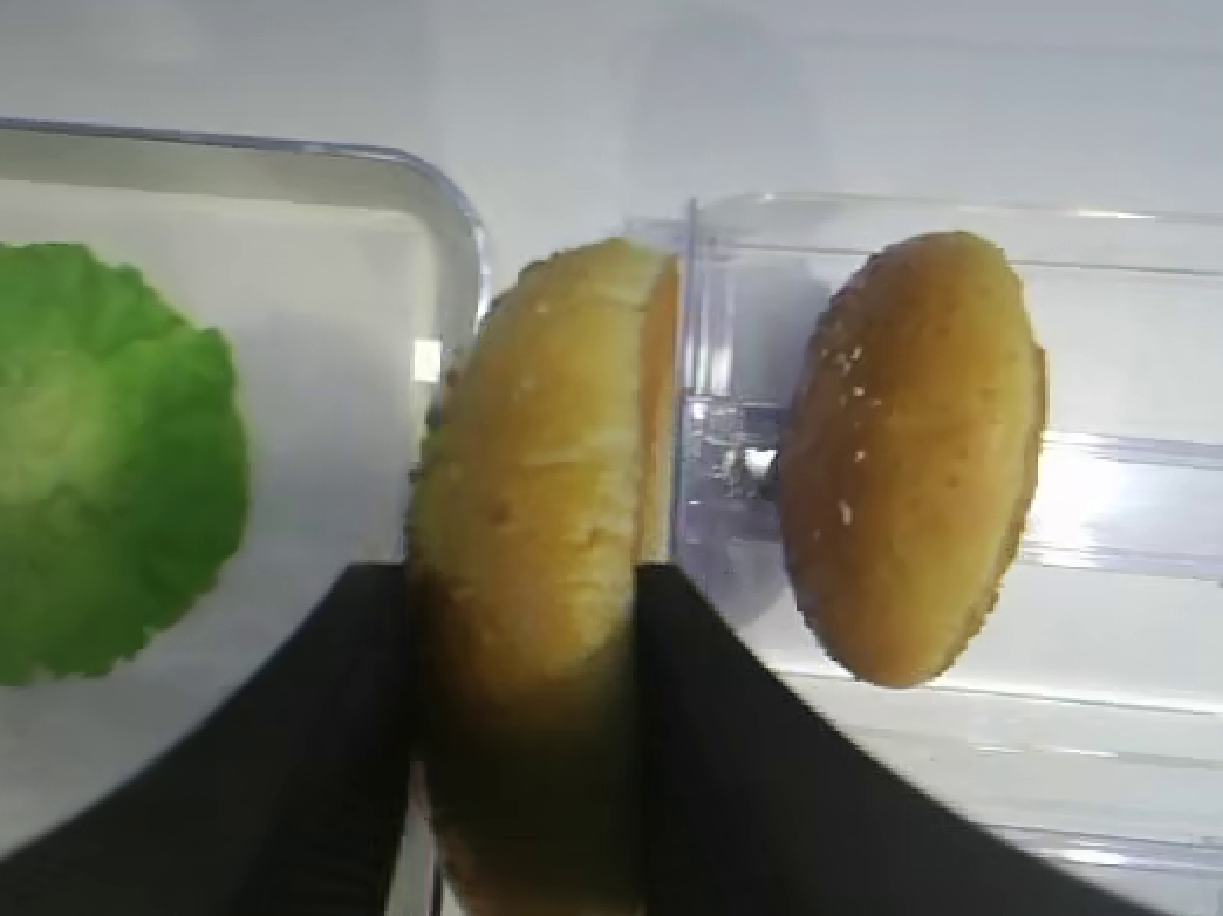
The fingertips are 0.180 metres off the tabletop.
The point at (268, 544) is 0.000 metres above the tabletop.
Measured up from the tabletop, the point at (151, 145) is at 0.022 metres.
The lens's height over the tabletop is 0.303 metres.
